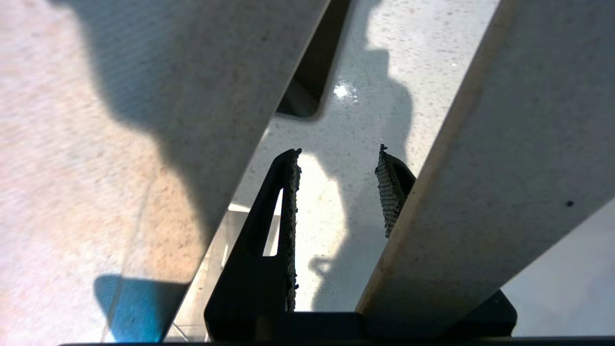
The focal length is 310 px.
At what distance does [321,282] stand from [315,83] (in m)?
0.236

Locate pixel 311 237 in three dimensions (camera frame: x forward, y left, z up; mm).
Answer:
(345, -2, -70)

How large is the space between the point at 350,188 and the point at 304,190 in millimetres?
48

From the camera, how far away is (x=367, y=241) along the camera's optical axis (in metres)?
0.362

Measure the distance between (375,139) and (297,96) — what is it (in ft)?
0.294

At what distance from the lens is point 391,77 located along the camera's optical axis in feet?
0.941

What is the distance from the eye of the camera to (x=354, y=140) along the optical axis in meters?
0.305

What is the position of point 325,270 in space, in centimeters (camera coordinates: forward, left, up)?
(37.0, -1.9, -11.5)

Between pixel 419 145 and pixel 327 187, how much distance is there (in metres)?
0.105

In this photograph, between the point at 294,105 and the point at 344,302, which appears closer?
the point at 294,105

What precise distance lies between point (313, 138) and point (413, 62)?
0.116 meters

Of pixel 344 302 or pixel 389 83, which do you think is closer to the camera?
pixel 389 83

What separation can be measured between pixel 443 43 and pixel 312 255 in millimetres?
256

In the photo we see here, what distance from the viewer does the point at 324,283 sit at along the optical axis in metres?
0.378

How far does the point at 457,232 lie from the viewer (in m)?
0.060

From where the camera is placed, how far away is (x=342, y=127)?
0.297 m

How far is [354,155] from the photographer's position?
312mm

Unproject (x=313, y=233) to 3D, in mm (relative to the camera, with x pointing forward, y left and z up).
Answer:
(343, -5, -65)

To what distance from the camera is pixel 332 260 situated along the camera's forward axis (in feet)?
1.200

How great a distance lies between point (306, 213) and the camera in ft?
1.081
